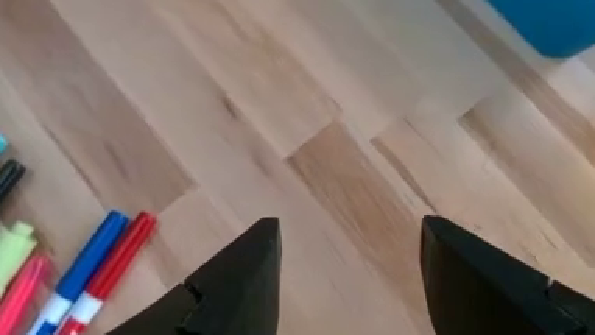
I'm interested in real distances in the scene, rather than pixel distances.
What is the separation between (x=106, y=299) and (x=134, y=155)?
7.6 centimetres

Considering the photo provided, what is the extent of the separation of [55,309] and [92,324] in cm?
2.0

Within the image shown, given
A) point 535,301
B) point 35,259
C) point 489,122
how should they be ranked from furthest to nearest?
point 489,122
point 35,259
point 535,301

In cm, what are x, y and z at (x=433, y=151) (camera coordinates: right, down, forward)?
(7.7, -0.9, 28.6)

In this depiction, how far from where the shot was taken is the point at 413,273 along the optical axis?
27.0 centimetres

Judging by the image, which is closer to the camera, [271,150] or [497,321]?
[497,321]

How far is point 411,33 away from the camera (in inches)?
11.87

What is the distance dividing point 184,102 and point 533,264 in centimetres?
21.2

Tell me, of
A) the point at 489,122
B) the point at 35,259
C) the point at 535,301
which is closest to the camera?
the point at 535,301

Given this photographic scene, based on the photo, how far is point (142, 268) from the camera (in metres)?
0.262

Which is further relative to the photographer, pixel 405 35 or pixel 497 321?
pixel 405 35

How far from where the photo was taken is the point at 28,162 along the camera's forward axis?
271 mm

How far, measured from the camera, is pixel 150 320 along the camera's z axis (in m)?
0.065

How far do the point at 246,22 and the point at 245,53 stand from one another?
0.020 m

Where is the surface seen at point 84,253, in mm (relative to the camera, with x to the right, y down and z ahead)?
(-105, 42, 252)

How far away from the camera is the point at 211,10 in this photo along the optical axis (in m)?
0.297

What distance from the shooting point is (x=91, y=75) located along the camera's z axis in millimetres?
284

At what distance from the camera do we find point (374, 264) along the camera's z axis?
27.0cm

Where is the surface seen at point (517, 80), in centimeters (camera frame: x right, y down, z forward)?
(13.2, -5.3, 29.9)

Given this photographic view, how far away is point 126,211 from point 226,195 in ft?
0.173

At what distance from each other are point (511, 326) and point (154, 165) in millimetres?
233

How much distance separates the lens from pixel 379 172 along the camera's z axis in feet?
0.922

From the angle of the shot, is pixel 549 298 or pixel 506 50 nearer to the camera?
pixel 549 298
